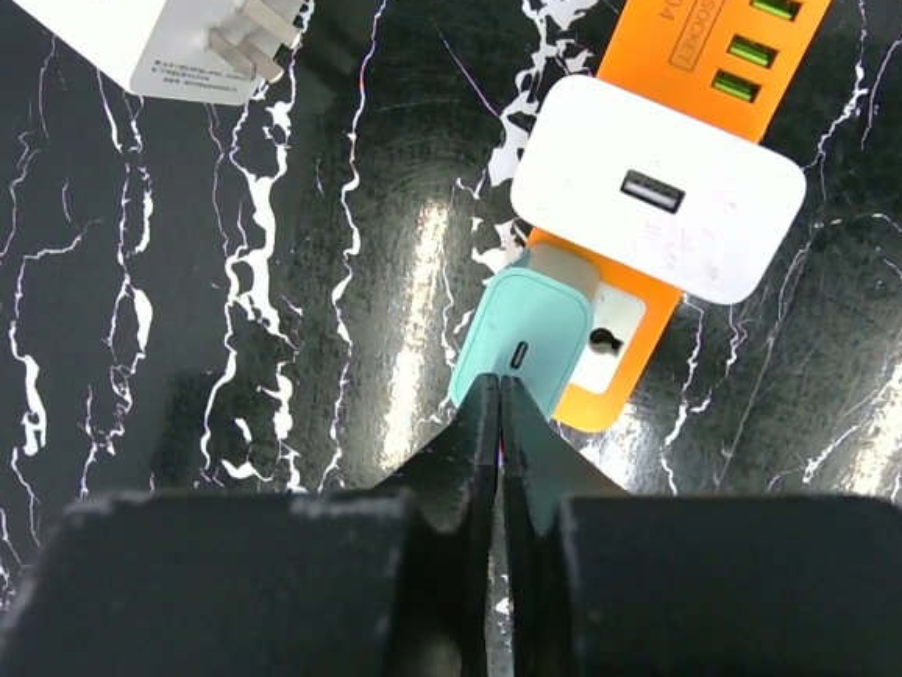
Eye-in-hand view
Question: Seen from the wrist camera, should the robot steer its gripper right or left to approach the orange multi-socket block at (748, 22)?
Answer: right

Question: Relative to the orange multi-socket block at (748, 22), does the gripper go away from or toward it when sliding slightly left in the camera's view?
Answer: away from

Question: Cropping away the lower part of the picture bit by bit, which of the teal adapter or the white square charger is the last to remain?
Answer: the white square charger

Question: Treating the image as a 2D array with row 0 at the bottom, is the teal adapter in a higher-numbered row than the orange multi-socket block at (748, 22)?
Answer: no

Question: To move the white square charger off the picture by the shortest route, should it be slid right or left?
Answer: right

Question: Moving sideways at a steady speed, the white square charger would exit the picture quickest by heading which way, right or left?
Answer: right

